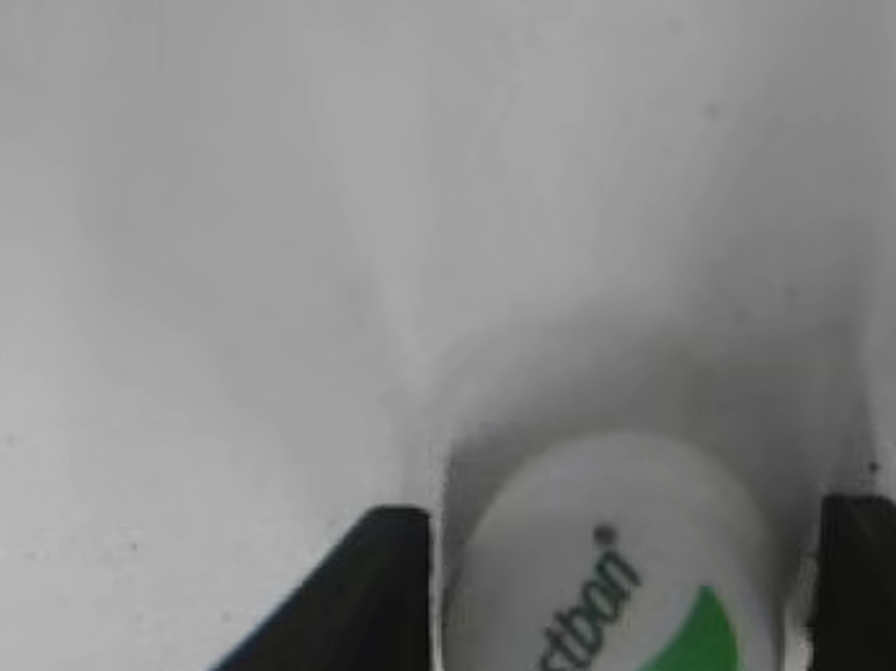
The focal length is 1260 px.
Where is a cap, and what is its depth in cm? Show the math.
Location: (610, 646)
Edges: (445, 614), (781, 614)
Size in pixels = 781 - 445 = 336 px
Actual size ≈ 2.9 cm
Depth = focal length × actual size / size in pixels = 1260 × 2.9 / 336 = 10.9 cm
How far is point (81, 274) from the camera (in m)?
0.117
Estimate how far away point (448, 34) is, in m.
0.106
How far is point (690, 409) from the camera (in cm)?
11.5
